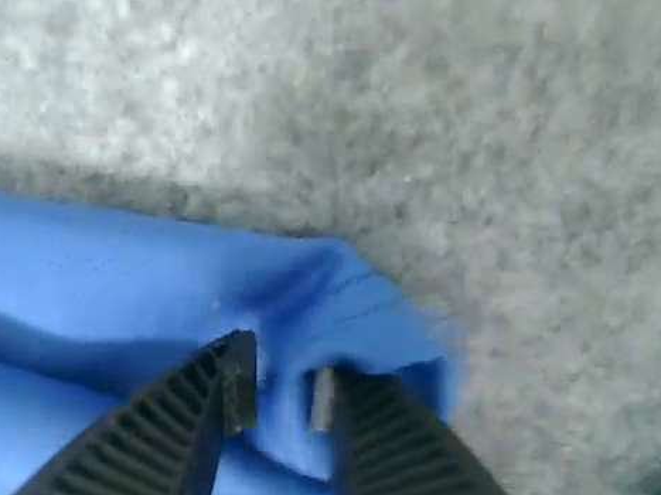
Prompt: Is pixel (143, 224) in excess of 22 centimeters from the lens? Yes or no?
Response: no

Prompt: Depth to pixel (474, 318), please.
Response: 13.5 centimeters

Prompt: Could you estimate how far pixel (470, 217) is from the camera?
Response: 12.5 centimeters

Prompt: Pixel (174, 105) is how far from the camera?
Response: 11.4 centimeters

